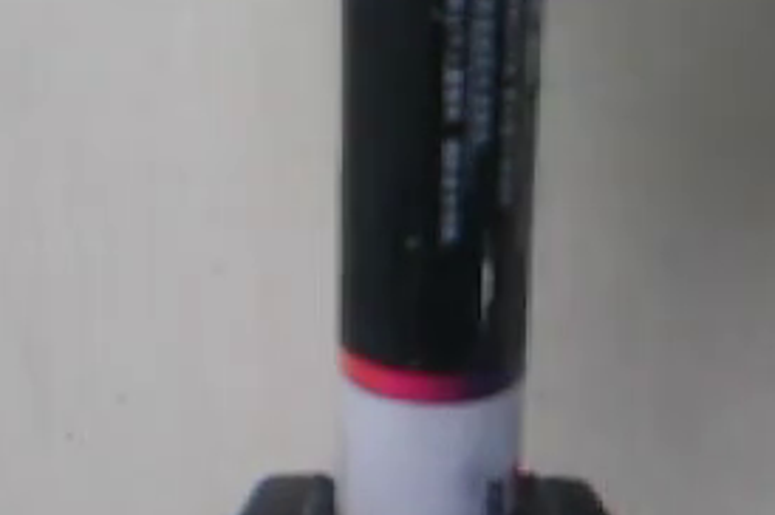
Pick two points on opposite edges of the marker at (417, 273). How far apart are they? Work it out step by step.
Physical span: about 1.3 cm
Endpoints: (342, 273), (528, 274)
Span in pixels = sqrt((528 - 342)^2 + (274 - 273)^2) = 186 px
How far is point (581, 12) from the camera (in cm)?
14.0
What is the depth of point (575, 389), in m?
0.15
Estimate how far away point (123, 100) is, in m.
0.16
